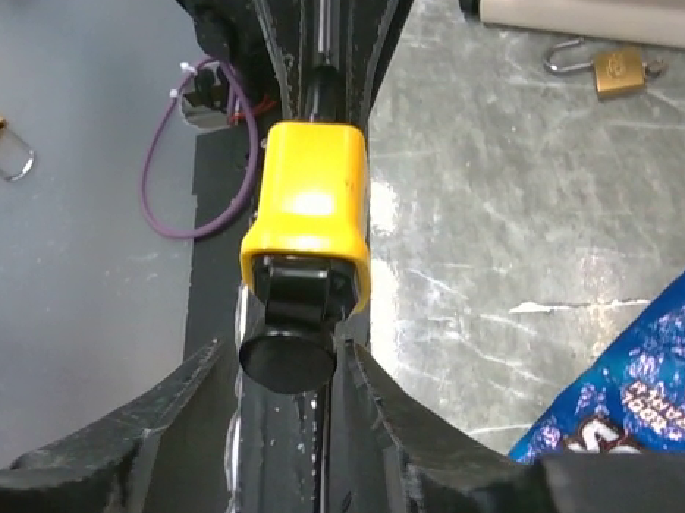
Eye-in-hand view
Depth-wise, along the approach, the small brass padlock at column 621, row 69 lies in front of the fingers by 12.5 in.
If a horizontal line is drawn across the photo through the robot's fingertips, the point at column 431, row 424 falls below it.
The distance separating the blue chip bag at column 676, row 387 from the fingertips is 11.4 in.
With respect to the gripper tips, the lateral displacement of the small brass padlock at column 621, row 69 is 9.4 in right.
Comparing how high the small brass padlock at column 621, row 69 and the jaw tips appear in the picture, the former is higher.
